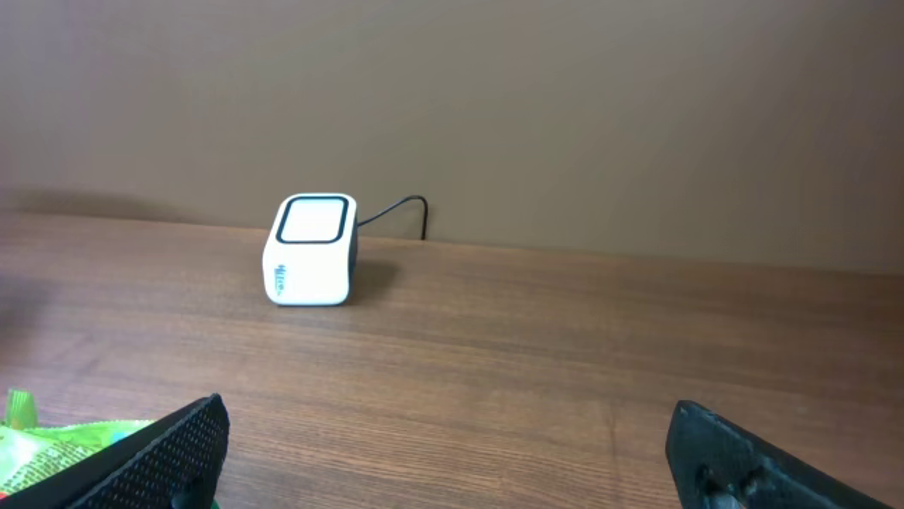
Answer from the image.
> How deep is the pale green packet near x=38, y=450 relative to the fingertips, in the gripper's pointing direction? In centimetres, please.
About 11.9 cm, forward only.
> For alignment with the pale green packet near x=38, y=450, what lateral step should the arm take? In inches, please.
Maybe 9.4 in left.
